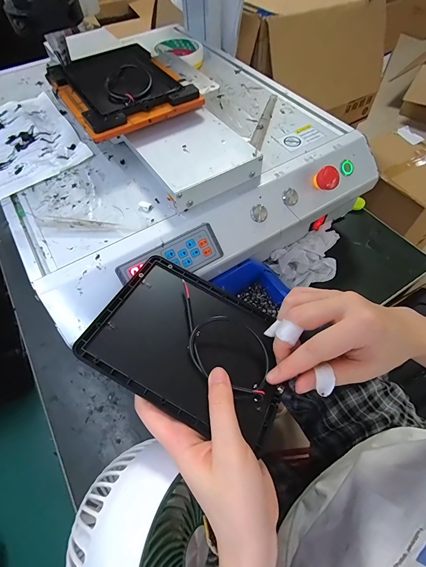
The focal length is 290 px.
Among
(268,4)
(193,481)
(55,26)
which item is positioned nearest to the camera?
(193,481)

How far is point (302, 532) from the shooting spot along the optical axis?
419 millimetres

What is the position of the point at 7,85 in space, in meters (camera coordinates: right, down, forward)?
(-0.369, -0.355, 0.526)

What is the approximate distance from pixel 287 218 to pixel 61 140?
1.092ft

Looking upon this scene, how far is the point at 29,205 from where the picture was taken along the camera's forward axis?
351 millimetres

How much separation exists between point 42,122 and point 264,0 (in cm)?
108.1

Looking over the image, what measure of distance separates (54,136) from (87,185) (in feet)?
0.402

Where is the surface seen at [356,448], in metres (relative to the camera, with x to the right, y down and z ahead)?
(0.234, 0.270, 0.479)

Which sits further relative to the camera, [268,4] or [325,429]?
[268,4]

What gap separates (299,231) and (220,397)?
1.042ft

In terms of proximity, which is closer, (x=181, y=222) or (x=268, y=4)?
(x=181, y=222)

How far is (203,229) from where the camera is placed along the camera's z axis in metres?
0.332

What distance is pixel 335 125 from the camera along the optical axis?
16.57 inches

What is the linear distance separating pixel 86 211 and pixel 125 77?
21.4 centimetres

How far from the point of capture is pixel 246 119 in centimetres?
43.9

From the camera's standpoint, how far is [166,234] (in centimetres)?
32.1

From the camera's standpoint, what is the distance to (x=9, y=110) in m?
0.461

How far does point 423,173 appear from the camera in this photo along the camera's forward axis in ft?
4.018

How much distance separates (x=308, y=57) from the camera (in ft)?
3.012

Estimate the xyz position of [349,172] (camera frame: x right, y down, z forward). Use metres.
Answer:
(0.186, -0.151, 0.398)

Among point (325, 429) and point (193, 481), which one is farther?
point (325, 429)

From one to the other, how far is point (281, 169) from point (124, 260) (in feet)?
0.748

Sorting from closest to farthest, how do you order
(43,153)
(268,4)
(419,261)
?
(43,153) → (419,261) → (268,4)
